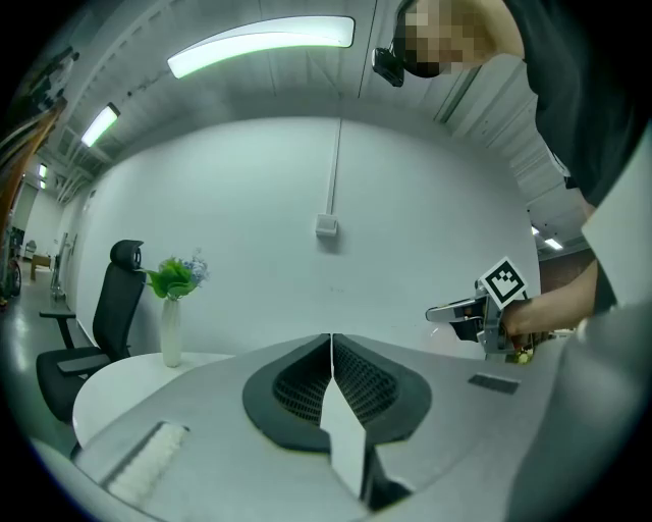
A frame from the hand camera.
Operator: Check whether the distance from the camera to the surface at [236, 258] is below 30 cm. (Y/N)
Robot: N
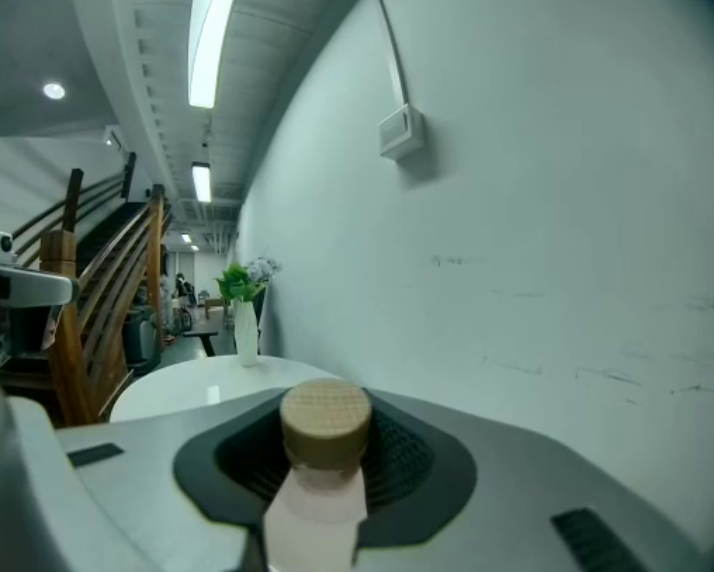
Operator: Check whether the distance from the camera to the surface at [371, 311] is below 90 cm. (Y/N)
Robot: Y
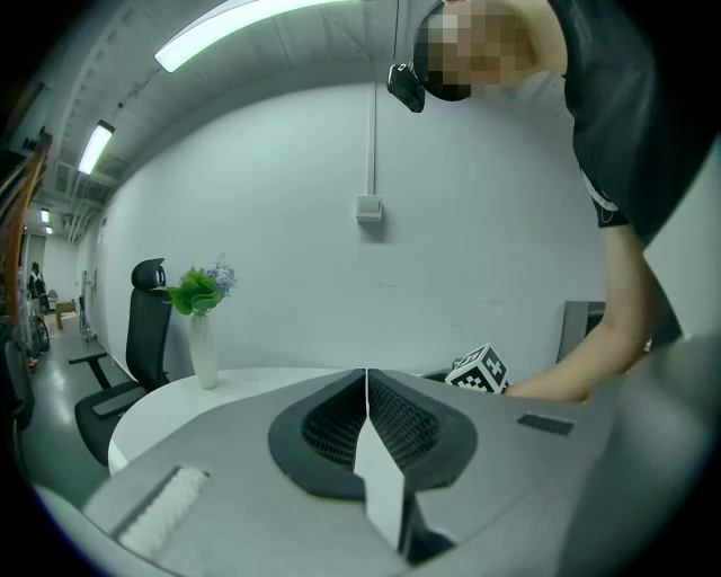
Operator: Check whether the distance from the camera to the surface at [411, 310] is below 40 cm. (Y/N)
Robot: N
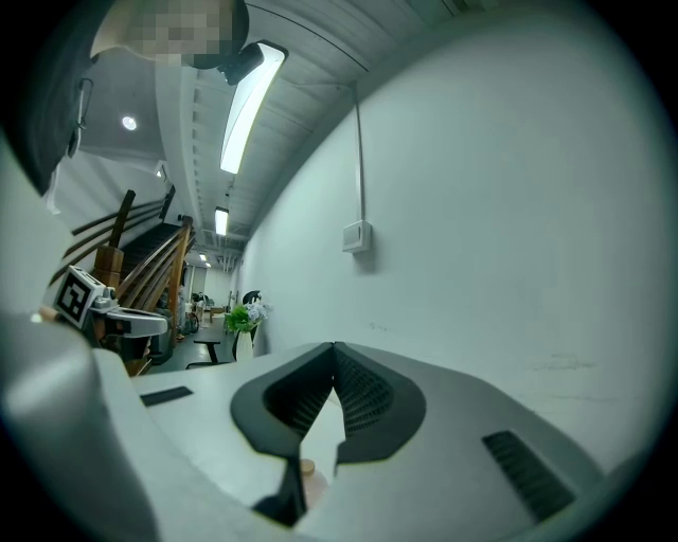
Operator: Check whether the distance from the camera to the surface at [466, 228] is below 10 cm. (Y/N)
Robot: N
